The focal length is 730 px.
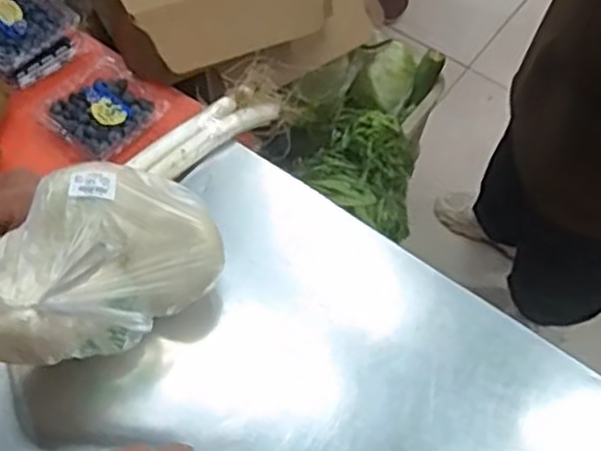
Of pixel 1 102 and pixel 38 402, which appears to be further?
pixel 1 102

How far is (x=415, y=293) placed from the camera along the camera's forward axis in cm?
77.0

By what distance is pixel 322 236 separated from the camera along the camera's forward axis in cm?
80.8

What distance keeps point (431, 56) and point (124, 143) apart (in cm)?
56.9

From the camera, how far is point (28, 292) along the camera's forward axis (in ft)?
1.819

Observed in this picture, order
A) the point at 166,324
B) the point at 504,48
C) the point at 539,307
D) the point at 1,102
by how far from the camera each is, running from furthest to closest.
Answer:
the point at 504,48, the point at 539,307, the point at 1,102, the point at 166,324

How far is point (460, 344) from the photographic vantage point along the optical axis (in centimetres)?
72.6

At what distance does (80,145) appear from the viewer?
84.1 cm

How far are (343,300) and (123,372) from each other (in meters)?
0.241

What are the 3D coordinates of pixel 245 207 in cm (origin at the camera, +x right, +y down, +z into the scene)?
(-6.2, -2.0, 80.6)

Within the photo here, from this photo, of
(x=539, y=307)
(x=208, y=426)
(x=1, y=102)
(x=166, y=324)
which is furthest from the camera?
(x=539, y=307)

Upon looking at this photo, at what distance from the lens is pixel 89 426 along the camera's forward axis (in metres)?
0.715

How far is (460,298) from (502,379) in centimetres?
9.8

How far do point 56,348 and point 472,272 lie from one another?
1367mm

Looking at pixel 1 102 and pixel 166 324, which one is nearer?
pixel 166 324

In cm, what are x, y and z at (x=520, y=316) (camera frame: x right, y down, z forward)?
(45.6, 19.1, 157.2)

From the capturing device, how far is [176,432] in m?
0.644

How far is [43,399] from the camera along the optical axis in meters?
0.718

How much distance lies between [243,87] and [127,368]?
34.6 centimetres

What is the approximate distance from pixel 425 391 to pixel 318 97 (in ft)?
1.850

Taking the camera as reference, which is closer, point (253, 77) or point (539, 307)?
point (253, 77)

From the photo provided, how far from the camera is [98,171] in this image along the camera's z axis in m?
0.633

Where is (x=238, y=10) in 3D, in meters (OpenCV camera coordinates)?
(-0.081, -0.275, 0.930)
